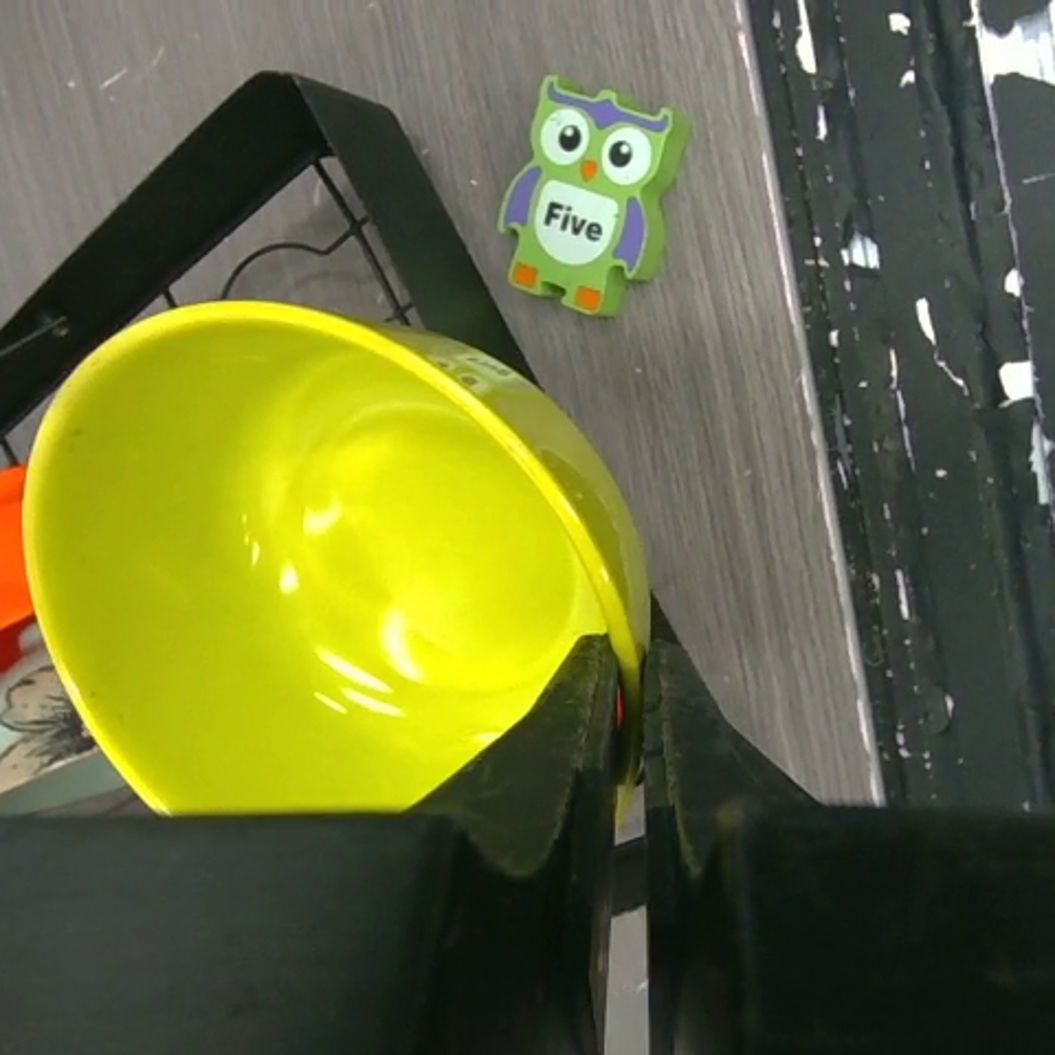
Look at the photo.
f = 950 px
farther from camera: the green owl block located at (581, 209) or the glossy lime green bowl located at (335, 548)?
green owl block
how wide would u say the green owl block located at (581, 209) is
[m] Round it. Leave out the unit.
0.05
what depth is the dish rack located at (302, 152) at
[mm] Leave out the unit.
339
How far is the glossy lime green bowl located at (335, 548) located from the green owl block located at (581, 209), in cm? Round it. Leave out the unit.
17
